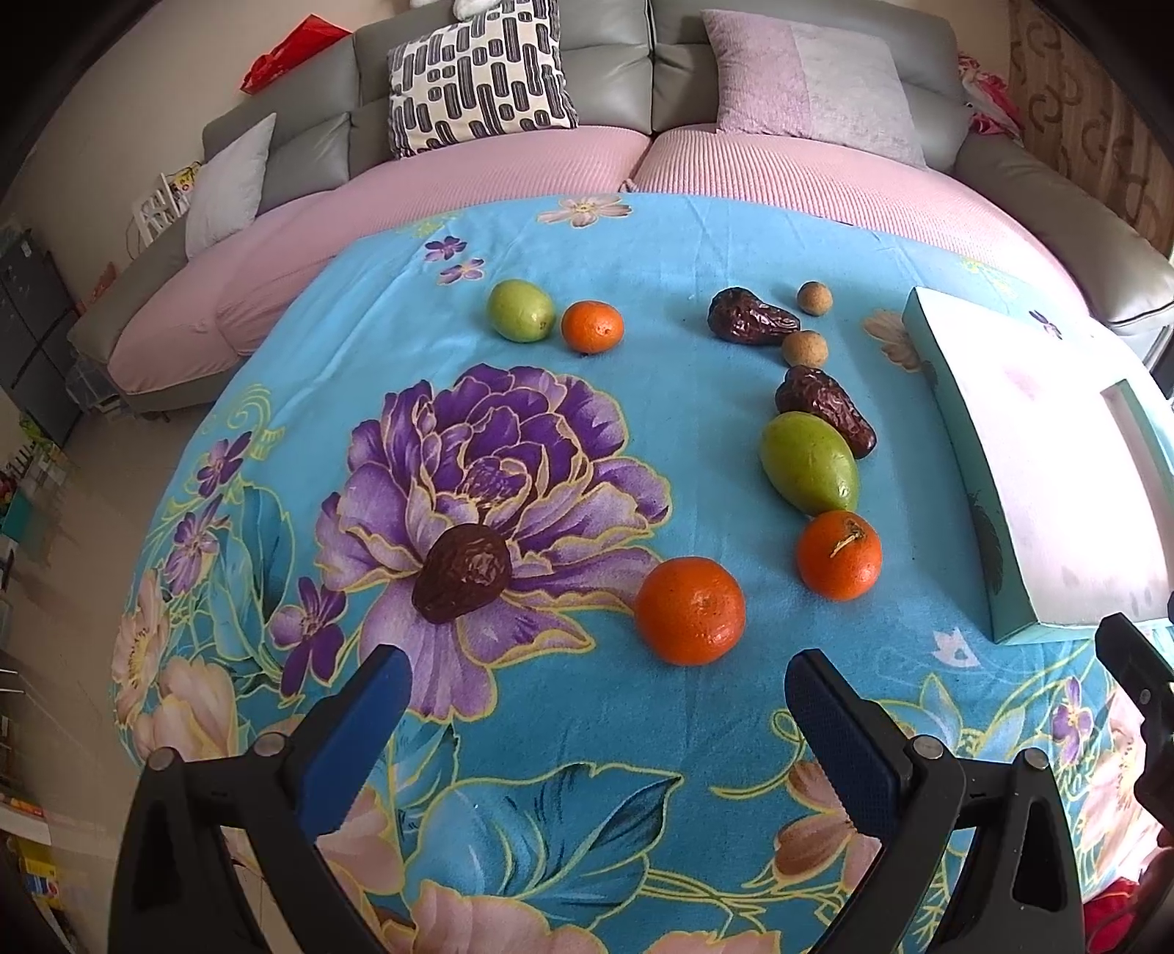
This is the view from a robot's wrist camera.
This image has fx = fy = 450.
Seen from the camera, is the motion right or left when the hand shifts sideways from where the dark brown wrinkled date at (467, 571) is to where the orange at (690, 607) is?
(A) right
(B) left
A

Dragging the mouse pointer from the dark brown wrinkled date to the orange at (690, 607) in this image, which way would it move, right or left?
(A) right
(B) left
A

